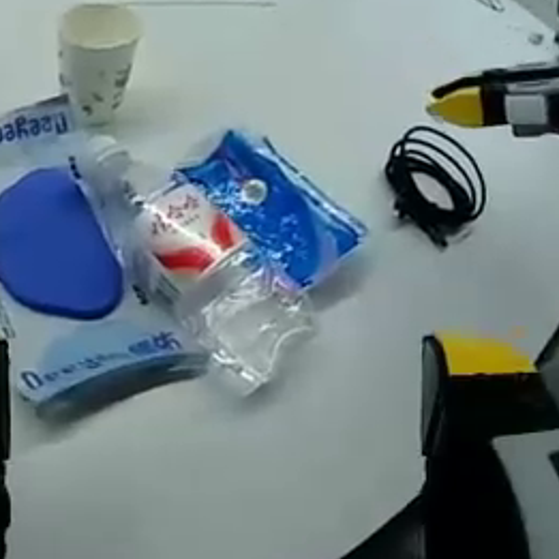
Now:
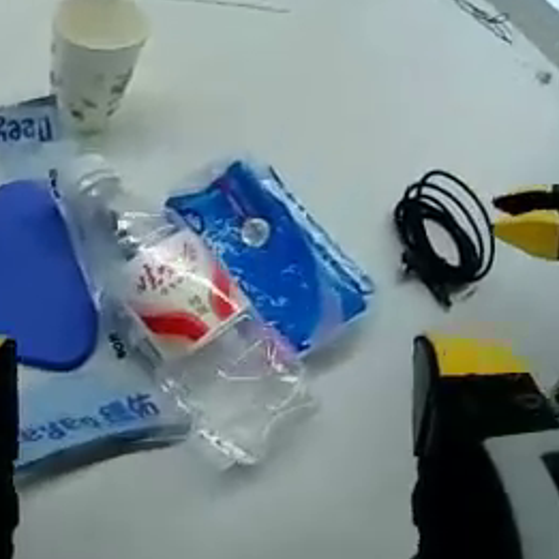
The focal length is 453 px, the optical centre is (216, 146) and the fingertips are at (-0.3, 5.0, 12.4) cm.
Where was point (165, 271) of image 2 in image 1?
[172, 216]
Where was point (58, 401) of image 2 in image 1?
[91, 344]
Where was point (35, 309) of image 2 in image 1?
[66, 269]
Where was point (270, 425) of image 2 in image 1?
[279, 344]
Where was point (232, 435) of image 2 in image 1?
[247, 360]
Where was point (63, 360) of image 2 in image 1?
[92, 309]
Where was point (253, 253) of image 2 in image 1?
[254, 210]
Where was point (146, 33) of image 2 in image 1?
[140, 31]
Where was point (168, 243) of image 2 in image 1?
[172, 195]
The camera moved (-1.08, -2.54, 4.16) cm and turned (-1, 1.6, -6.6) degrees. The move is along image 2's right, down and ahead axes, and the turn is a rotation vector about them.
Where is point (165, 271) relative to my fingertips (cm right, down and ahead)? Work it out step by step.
Same point in image 1: (172, 216)
Lens distortion: small
With the camera's turn undone = (172, 216) rotated by (1, -1.6, 6.6) degrees = (152, 202)
Shift in y = 202 - 271 = -69 px
Pixels from centre = 202 - 146 = 56 px
Depth = (focal length * move down - pixels from centre * move ahead) / shift = (453 * (-2.54) - 56 * 4.16) / (-69) = (-1150.62 - 232.96) / (-69) = -1383.58 / (-69) = 20.1 cm
Right of the camera: about -2.3 cm
Down from the camera: about 5.7 cm
Offset = (right, down, depth) - fingertips = (-2.3, 5.7, 20.1) - (-0.3, 5.0, 12.4) = (-2.0, 0.7, 7.7) cm
Would the fingertips close on that exact spot? no
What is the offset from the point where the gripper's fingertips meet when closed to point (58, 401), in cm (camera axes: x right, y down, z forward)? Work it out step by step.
Same point in image 1: (91, 344)
Lens distortion: too large to triangulate
Depth by eye: about 17.3 cm
Right of the camera: about -7.1 cm
Down from the camera: about 11.6 cm
Offset = (right, down, depth) - fingertips = (-7.1, 11.6, 17.3) - (-0.3, 5.0, 12.4) = (-6.8, 6.6, 4.9) cm
Would the fingertips close on that exact spot? no
